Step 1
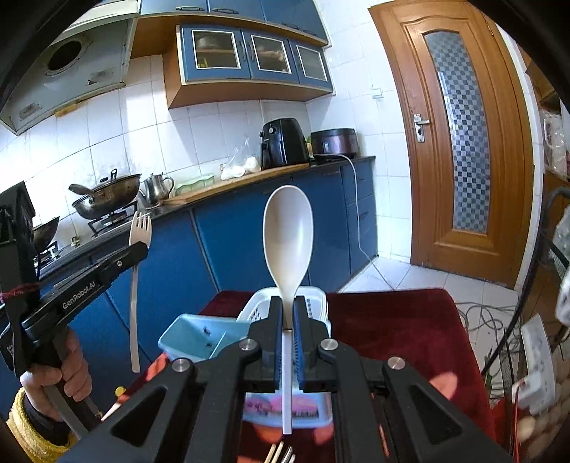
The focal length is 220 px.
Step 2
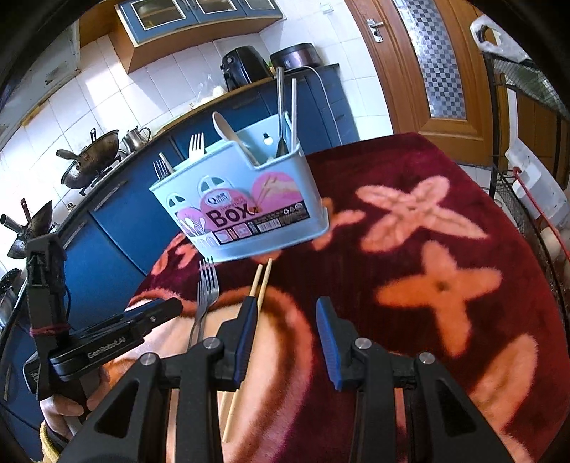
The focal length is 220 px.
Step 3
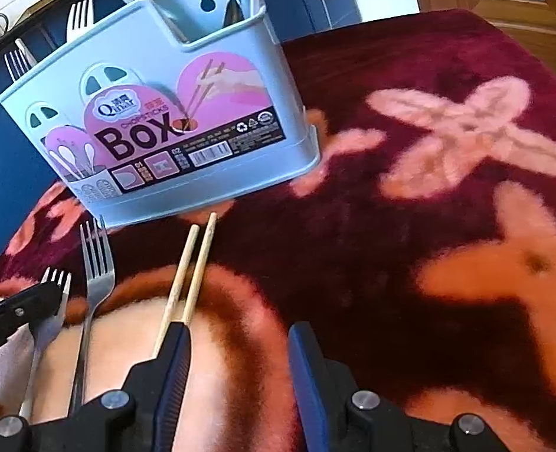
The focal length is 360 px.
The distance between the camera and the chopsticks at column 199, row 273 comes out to eighteen centimetres.
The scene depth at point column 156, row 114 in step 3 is twenty centimetres.
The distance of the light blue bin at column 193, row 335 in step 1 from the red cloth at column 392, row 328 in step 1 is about thirty-two centimetres.
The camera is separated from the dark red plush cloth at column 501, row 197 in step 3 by sixteen centimetres.
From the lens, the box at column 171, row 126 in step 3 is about twenty-one centimetres away.
